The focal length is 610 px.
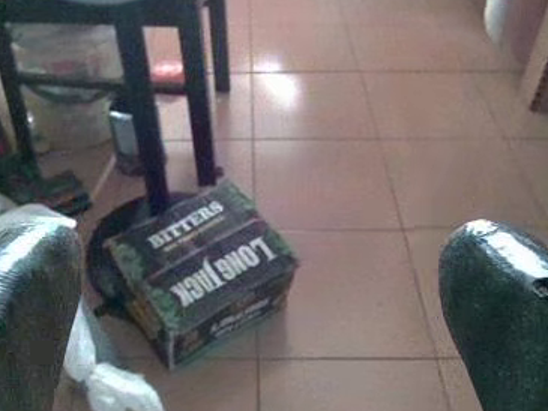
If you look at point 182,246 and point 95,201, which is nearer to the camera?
point 182,246

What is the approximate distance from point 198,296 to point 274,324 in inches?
6.88

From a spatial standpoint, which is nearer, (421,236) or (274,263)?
(274,263)

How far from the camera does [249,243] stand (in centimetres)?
93.5

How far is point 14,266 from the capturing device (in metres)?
0.08

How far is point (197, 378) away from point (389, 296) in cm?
35.0

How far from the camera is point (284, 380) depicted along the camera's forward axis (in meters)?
0.93

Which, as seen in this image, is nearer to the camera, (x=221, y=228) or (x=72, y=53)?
(x=221, y=228)

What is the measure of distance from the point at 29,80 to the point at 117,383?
2.166 feet

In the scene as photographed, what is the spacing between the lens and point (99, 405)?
68.7 centimetres

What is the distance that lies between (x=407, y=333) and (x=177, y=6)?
63.2cm

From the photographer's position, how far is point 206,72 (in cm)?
106.8

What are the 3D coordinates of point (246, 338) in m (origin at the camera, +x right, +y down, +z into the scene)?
(-0.044, 0.213, 0.980)

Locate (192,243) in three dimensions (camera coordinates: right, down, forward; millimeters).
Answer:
(-122, 57, 917)

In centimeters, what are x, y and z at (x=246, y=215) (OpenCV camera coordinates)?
(-4.3, 1.5, 96.1)

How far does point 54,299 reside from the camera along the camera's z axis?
0.09m

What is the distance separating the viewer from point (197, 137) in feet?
3.73

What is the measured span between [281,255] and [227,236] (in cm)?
8.7

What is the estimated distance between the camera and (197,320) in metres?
0.86

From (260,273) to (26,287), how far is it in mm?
843

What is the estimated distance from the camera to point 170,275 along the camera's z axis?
2.896 feet
